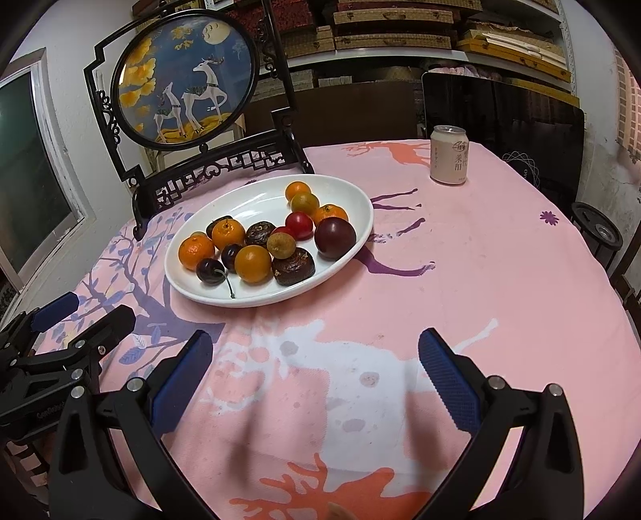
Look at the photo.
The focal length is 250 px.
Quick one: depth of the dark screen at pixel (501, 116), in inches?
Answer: 28 in.
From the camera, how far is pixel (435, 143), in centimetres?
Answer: 32 cm.
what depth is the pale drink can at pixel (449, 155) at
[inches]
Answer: 12 in.
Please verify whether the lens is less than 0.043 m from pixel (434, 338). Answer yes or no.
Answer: No.
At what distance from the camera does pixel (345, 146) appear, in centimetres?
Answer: 54 cm.
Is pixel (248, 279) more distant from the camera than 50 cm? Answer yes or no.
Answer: No.
